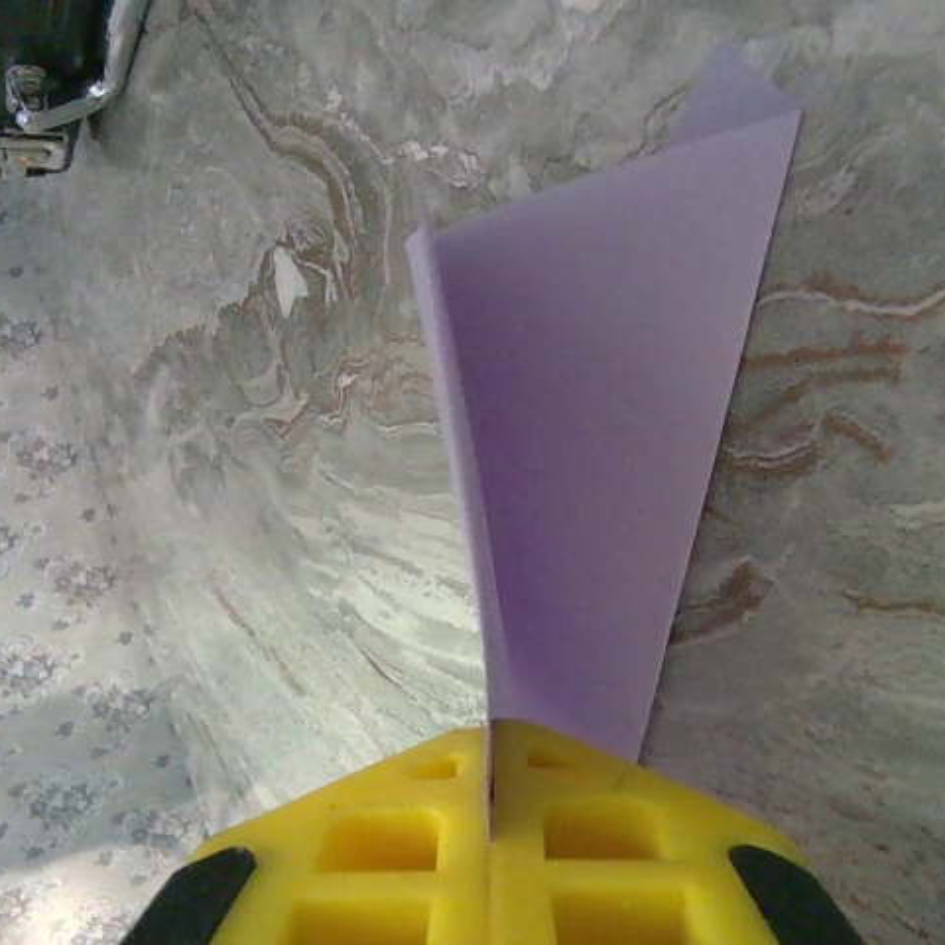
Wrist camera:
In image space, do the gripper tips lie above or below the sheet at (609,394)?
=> below
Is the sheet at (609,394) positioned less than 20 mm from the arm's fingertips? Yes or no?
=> no
